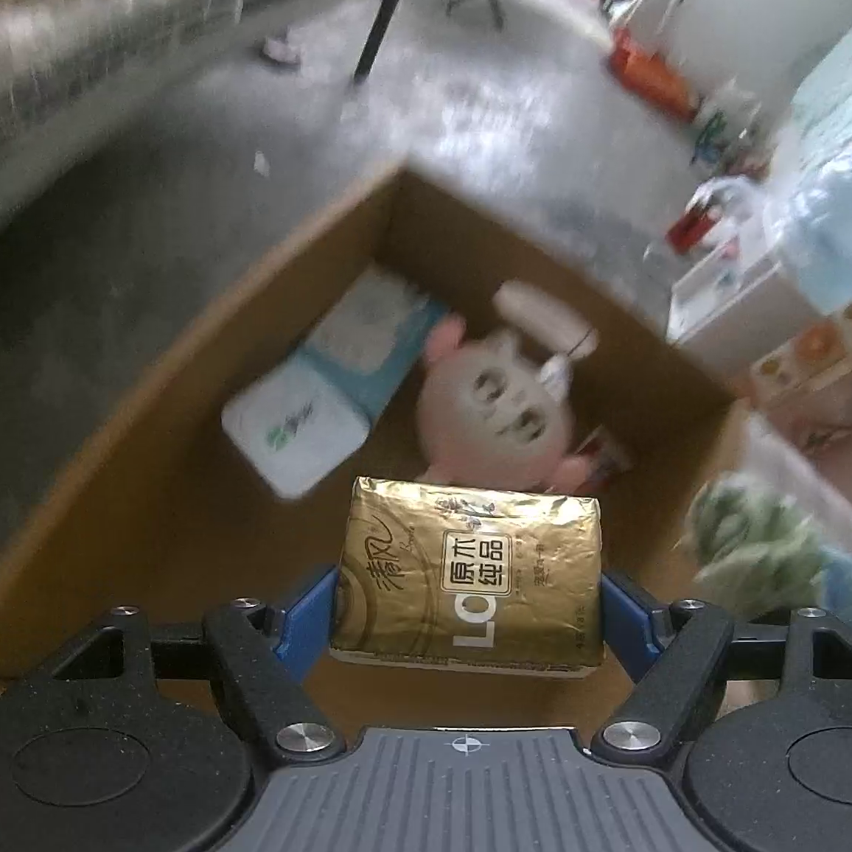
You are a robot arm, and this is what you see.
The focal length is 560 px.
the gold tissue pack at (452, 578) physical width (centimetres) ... 4.0
